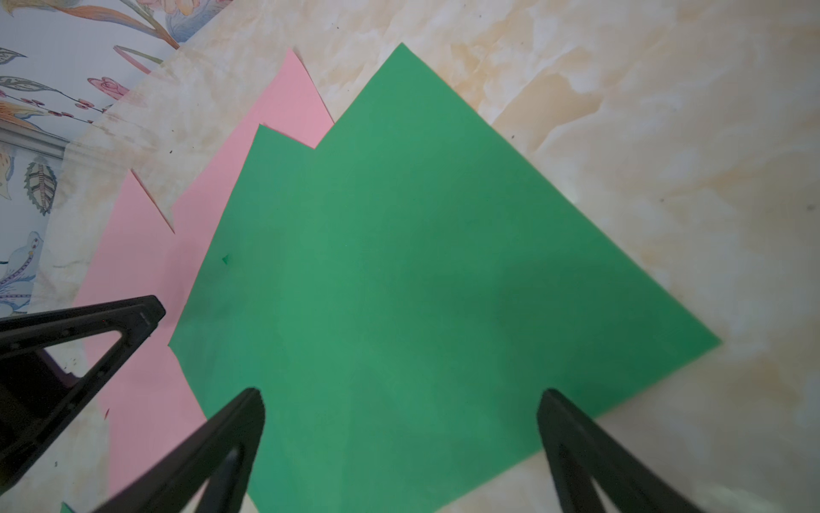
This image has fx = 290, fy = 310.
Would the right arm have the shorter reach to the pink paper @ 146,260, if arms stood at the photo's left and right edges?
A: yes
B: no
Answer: B
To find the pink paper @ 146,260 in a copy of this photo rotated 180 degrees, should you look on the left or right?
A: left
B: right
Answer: B
